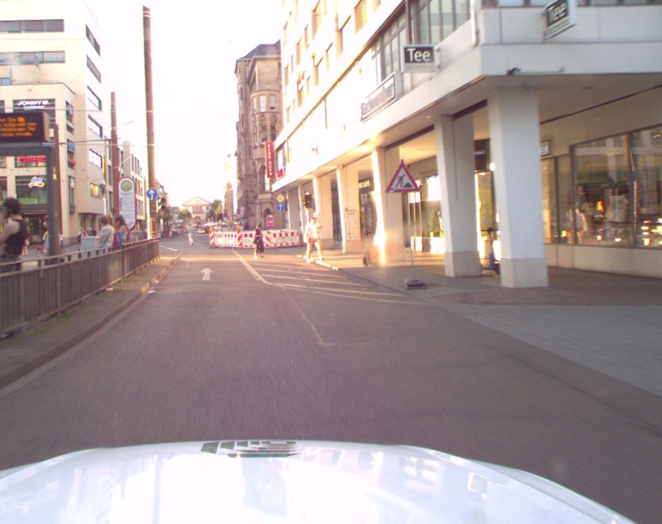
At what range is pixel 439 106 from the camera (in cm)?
1439

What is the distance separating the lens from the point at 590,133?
15830mm

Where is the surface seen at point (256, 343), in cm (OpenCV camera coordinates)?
(-105, 105, 768)

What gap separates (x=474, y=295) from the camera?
12.4 metres

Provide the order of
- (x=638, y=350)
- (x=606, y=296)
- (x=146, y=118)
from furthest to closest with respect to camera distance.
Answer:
1. (x=146, y=118)
2. (x=606, y=296)
3. (x=638, y=350)

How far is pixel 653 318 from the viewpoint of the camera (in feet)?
30.6

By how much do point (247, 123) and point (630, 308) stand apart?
237 feet

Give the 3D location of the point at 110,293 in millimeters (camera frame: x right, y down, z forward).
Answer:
(-4759, 677, 11853)

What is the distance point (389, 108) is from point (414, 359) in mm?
11505

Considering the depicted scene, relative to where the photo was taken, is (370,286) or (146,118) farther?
(146,118)

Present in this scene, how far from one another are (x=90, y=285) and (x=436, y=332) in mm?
6515

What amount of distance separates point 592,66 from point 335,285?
756 centimetres

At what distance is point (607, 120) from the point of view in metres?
15.2

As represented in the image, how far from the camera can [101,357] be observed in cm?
671

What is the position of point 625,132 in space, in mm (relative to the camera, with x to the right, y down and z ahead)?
(6690, -3046, 14644)

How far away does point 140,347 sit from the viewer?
289 inches

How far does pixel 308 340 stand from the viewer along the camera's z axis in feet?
25.7

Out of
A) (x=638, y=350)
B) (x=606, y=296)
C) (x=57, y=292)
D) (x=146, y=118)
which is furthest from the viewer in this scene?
(x=146, y=118)

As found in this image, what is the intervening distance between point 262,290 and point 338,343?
21.6 ft

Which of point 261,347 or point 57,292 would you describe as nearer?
point 261,347

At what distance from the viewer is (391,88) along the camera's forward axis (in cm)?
1654

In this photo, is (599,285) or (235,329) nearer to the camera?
(235,329)

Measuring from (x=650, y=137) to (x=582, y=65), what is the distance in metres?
4.07
